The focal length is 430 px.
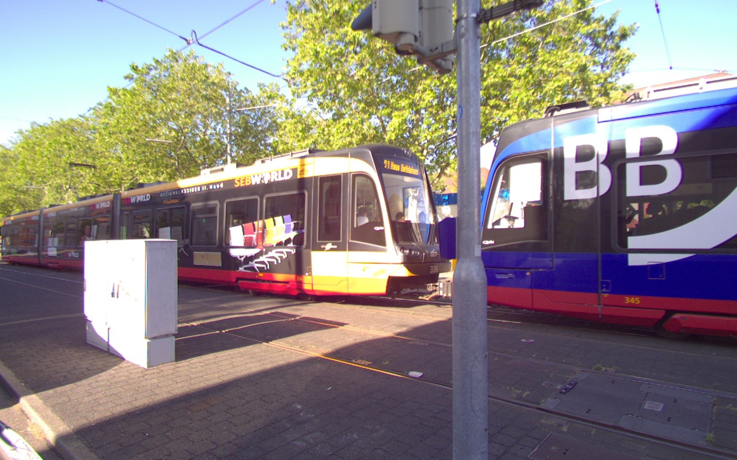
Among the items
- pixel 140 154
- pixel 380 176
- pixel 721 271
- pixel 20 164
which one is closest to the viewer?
pixel 721 271

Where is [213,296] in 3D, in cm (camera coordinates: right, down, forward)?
(-404, 170, 1091)

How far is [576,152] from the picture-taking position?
6.38m

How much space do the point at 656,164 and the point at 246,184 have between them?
8.45 meters

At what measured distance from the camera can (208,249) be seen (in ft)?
38.1

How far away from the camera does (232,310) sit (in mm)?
10865

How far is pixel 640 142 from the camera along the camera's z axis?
589 centimetres

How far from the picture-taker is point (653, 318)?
5.78m

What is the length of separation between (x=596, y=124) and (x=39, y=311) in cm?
1095

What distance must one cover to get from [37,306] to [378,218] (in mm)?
8020

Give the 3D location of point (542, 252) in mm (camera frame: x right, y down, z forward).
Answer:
(2662, 334, 6628)

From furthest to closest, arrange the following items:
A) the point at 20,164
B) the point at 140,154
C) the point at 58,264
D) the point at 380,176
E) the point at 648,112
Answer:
1. the point at 20,164
2. the point at 140,154
3. the point at 58,264
4. the point at 380,176
5. the point at 648,112

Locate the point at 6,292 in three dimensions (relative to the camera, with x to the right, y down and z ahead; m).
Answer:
(-10.90, 1.83, 12.44)

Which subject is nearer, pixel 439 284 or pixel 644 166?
pixel 644 166

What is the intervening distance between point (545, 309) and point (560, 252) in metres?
0.89

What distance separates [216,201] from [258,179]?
200cm

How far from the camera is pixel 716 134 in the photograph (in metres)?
5.48

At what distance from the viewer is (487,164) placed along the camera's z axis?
76.3 inches

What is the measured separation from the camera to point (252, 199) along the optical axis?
34.6 ft

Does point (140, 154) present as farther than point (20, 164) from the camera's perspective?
No

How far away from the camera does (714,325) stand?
5491 mm

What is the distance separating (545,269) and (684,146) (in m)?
2.35

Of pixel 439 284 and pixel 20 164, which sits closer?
pixel 439 284
